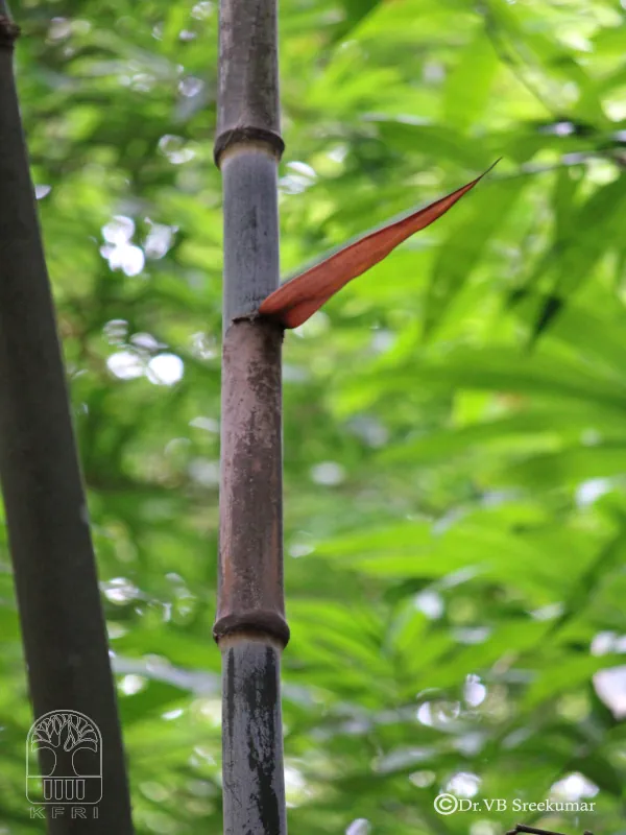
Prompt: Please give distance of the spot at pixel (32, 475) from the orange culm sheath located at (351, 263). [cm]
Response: 21.8 cm

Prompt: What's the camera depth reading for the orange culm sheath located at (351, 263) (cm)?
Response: 85.9 cm

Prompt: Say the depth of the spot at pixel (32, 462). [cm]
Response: 94.0 cm

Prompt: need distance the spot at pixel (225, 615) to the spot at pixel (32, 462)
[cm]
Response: 14.9 cm

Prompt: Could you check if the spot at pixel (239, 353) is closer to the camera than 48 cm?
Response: No

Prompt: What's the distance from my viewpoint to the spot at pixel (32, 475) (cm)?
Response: 93.9 cm

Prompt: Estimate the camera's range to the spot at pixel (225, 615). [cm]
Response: 87.3 cm

